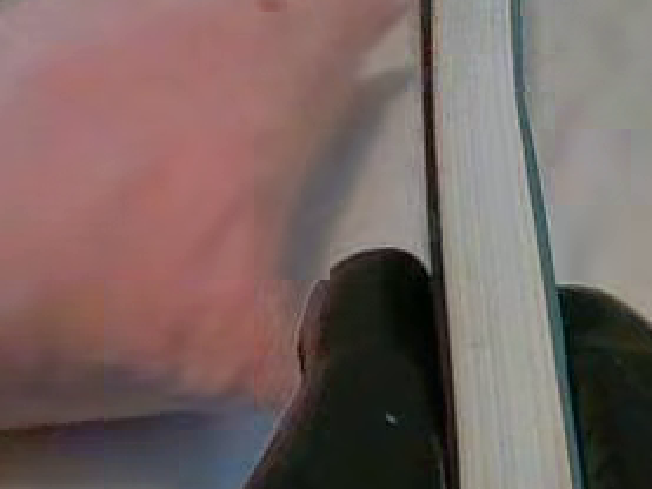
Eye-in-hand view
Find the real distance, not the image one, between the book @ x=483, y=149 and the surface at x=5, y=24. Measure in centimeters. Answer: 45cm.
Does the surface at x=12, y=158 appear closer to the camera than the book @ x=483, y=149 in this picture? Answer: No.
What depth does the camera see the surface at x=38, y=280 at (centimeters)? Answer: 36cm.
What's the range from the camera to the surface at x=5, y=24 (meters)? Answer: 0.49m.
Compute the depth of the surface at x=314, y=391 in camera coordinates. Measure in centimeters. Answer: 7cm.
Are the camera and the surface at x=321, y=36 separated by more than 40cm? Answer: Yes.
